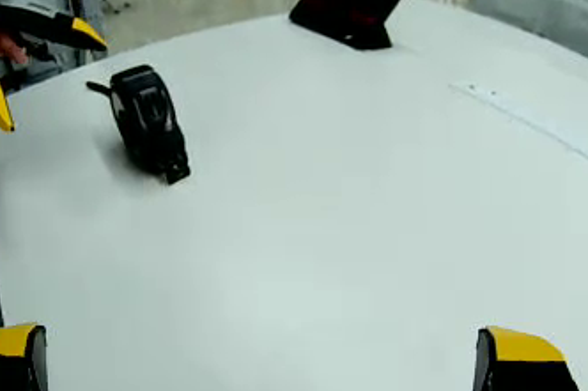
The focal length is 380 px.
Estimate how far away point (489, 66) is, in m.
0.546
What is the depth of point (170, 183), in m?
0.321
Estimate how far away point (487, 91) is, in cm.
46.6
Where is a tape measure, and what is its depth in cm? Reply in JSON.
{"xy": [147, 121], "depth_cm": 31.1}
